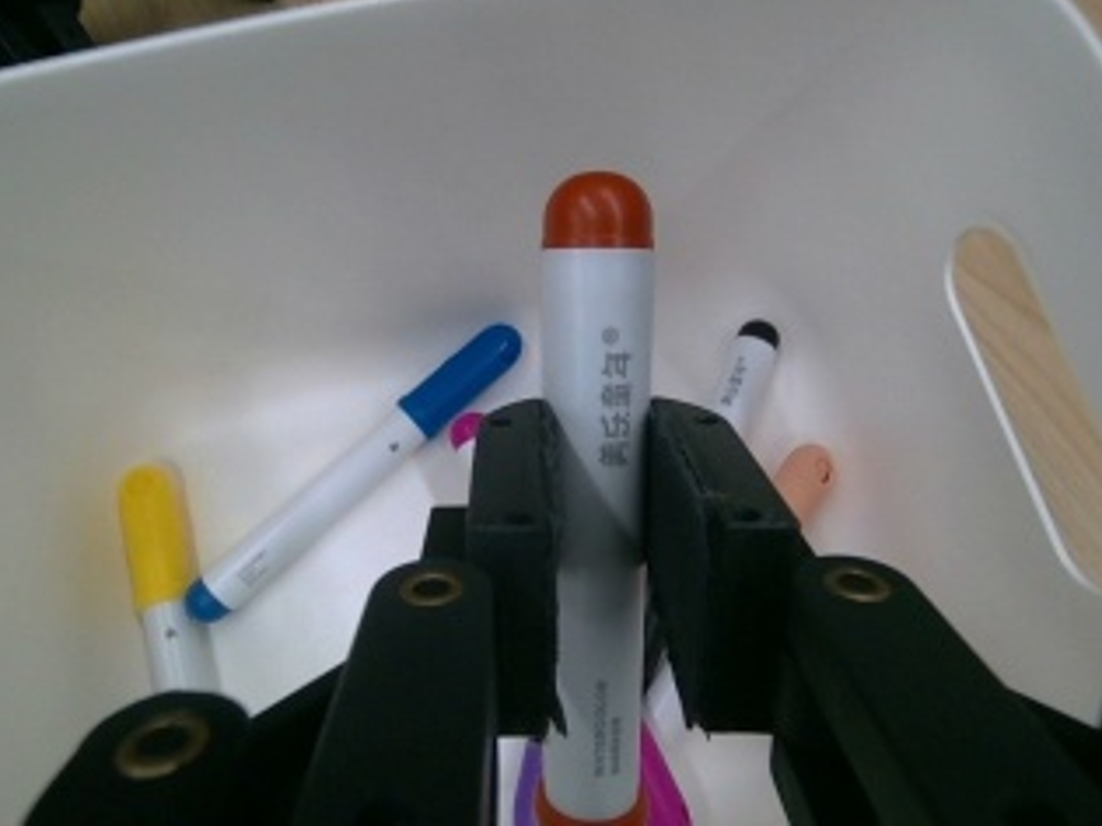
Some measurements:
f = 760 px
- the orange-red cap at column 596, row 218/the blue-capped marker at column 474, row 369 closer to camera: The orange-red cap
